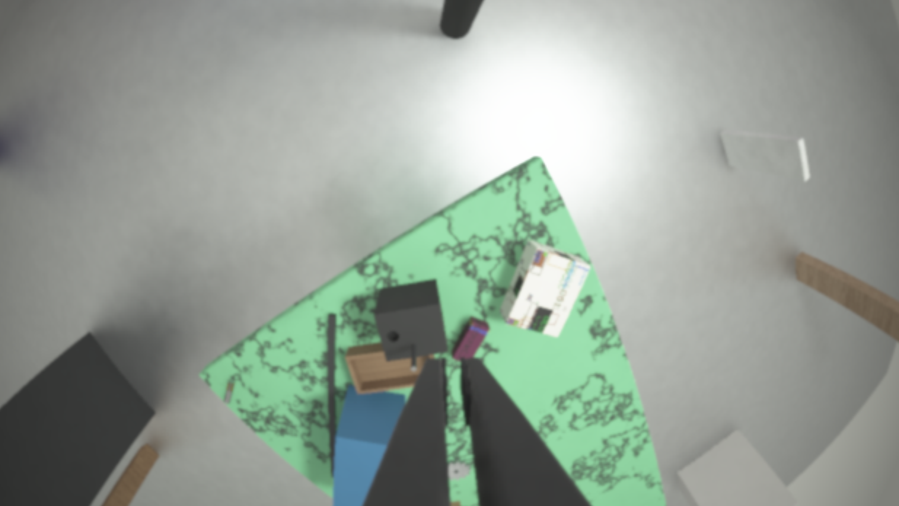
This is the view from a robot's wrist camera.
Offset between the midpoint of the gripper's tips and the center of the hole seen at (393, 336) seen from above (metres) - 0.083 m
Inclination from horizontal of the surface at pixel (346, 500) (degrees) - 0°
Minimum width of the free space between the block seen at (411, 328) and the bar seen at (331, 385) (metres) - 0.058 m
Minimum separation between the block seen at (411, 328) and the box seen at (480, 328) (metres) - 0.025 m
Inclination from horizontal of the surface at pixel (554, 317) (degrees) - 0°
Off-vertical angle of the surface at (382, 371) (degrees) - 88°
